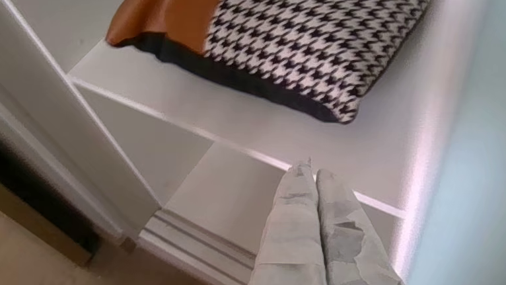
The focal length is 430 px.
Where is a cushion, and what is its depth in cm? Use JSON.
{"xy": [297, 22], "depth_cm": 49.9}
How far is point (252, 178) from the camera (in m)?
1.090
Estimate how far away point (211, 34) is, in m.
0.553
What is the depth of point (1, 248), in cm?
119.0
